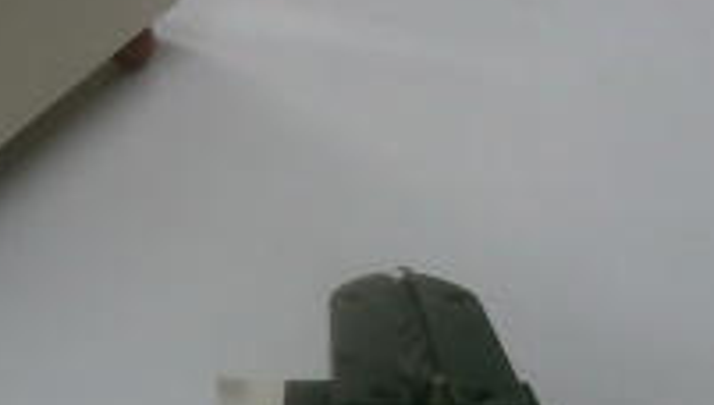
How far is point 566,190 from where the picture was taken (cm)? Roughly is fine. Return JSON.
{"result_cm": 21}
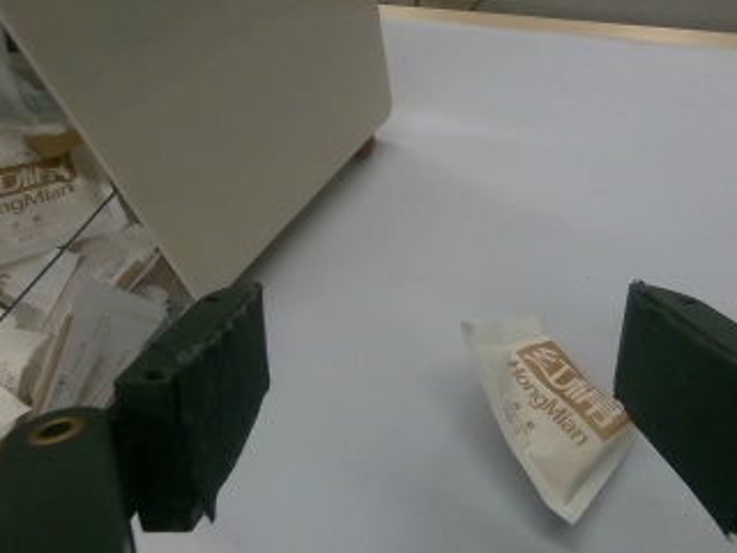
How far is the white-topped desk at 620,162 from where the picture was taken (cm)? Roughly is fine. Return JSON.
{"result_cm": 25}
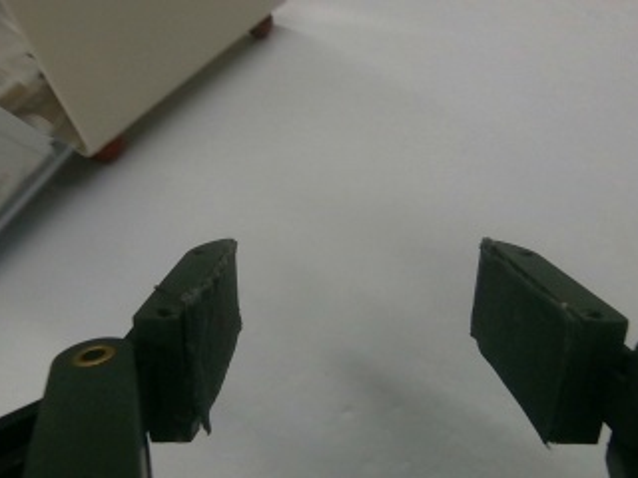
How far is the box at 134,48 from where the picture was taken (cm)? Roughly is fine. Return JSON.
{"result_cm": 17}
